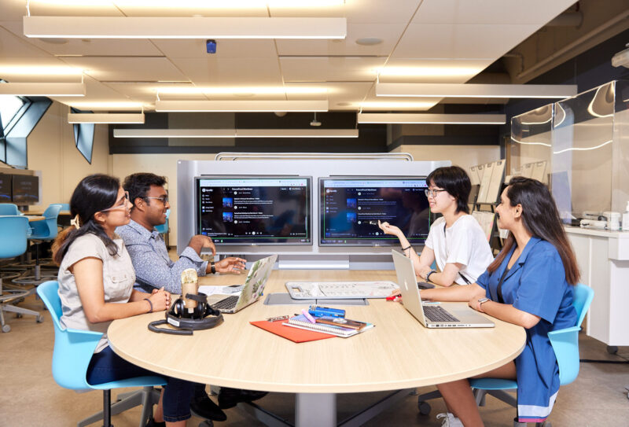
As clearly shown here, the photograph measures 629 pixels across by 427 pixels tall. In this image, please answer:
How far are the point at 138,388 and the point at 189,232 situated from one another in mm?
1088

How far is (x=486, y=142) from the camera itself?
970 centimetres

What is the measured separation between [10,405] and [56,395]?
23 centimetres

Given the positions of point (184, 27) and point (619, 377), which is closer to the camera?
point (619, 377)

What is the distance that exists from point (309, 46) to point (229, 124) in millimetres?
6289

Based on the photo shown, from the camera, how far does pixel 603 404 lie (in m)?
2.73

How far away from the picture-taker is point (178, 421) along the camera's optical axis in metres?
1.72

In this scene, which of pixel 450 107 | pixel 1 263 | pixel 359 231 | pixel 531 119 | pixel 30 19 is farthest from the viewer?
pixel 450 107

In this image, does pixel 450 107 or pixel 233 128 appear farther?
pixel 233 128

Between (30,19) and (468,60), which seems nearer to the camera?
(30,19)

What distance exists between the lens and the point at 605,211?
3.85 m

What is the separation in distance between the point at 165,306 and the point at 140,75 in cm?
554

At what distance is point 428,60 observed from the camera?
5840 millimetres

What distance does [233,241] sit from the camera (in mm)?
2623

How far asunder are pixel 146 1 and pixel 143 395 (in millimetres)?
3515

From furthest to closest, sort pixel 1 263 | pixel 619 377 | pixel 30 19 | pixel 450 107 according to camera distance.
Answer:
1. pixel 450 107
2. pixel 1 263
3. pixel 30 19
4. pixel 619 377

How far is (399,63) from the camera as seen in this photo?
599 cm

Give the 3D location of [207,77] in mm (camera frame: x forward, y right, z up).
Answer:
(6598, -1506, 1923)

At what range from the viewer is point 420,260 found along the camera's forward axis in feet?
8.34

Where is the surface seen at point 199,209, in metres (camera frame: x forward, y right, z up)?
(2.60, -0.64, 0.02)

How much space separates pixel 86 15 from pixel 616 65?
201 inches

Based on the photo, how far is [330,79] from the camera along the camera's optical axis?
679 cm

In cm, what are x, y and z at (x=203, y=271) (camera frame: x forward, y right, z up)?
(244, -58, -30)
